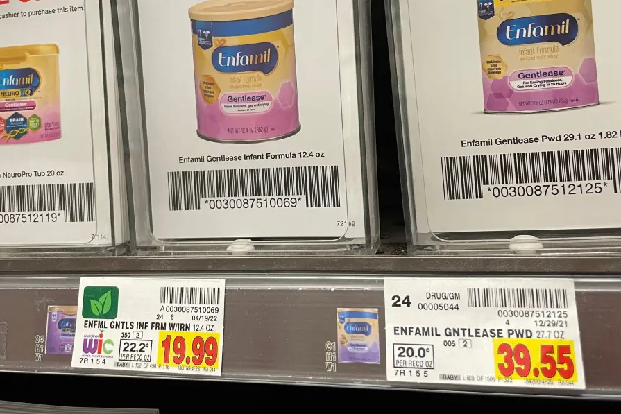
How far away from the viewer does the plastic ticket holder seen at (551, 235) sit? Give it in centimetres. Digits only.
36.3

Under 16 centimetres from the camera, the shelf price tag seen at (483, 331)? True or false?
false

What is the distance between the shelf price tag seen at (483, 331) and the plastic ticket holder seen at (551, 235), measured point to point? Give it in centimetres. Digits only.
5.2

